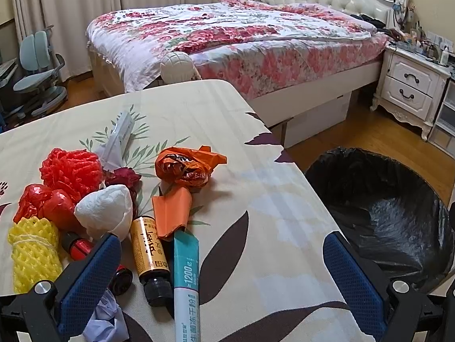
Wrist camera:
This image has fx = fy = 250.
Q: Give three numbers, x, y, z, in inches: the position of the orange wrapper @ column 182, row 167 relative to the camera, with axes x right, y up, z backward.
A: (-1.4, 0.0, -8.5)
